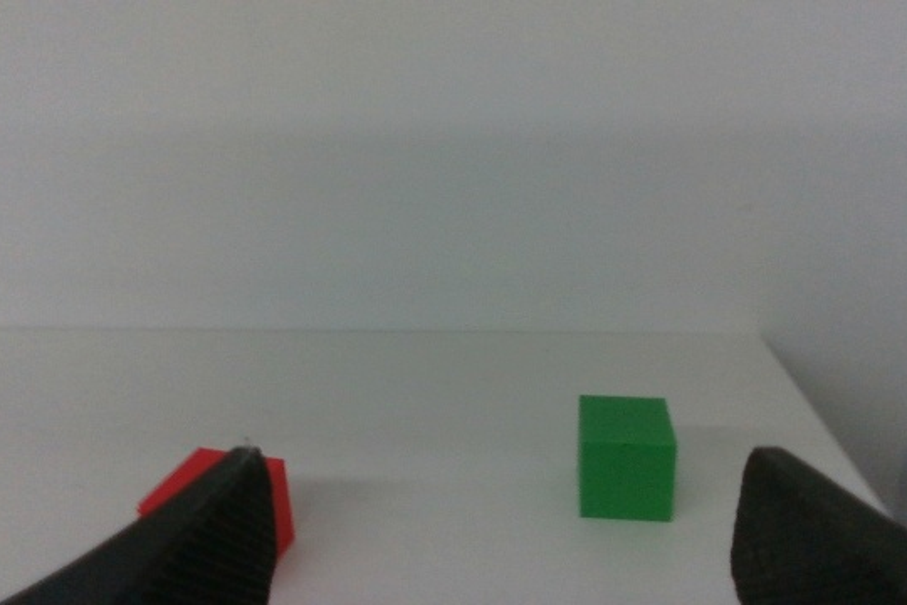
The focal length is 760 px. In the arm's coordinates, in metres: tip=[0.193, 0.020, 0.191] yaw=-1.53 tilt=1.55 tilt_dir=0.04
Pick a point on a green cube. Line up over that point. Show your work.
Green cube: at (625, 454)
Where the gripper would land: below the picture
Error right in the picture: about 0.080 m
Error up in the picture: about 0.248 m
Picture right, in the arm's axes = (cos(yaw), sin(yaw)) = (cos(-1.53), sin(-1.53)) = (0.041, -0.999)
Picture up, in the arm's axes = (-sin(yaw), cos(yaw)) = (0.999, 0.041)
Move = error right * picture right + error up * picture up = 0.080 * (0.041, -0.999) + 0.248 * (0.999, 0.041) = (0.251, -0.070) m
Target = tip + move = (0.193, 0.020) + (0.251, -0.070) = (0.444, -0.050) m
Length of the move = sqrt(0.251^2 + (-0.070)^2) = 0.261 m
Lined up before moving (within 0.02 m)? 0.261 >= 0.02, so no
